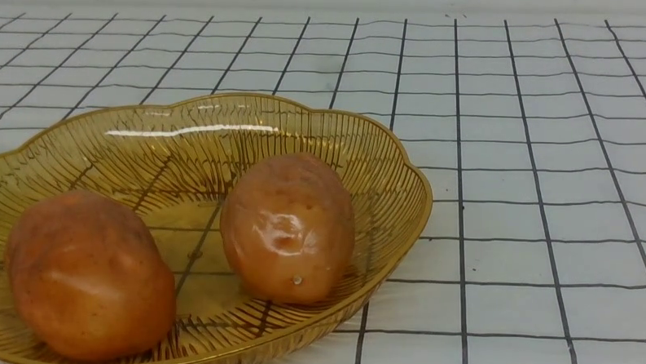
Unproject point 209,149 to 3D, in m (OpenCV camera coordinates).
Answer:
(-0.070, -0.020, 0.475)

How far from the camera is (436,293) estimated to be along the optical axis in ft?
1.204

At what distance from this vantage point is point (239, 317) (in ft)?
1.180

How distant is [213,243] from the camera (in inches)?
16.35

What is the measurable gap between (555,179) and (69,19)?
526 millimetres

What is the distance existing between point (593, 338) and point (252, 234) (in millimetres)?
164

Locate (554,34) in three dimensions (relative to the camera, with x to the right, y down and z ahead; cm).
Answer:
(21.1, -13.4, 67.2)

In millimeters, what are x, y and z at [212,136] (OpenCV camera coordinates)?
(-69, -28, 476)

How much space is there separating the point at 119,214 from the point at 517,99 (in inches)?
12.97

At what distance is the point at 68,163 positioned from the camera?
0.460 meters

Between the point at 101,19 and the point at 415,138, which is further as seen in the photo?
the point at 101,19

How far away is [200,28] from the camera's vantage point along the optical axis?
2.412 ft

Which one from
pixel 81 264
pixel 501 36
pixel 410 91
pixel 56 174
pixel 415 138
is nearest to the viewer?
pixel 81 264

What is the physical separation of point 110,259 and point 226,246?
0.173 feet

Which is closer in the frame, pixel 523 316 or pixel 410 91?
pixel 523 316

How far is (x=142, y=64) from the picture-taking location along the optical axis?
0.660m

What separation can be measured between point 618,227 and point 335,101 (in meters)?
0.247

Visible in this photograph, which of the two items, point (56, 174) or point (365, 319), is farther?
point (56, 174)

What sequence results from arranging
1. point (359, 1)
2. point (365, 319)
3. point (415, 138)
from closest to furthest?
point (365, 319) → point (415, 138) → point (359, 1)

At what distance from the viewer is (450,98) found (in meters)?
0.567

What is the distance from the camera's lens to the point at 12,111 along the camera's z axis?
585 mm

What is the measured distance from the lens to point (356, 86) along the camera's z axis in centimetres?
59.8

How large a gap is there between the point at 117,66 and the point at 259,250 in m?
0.380
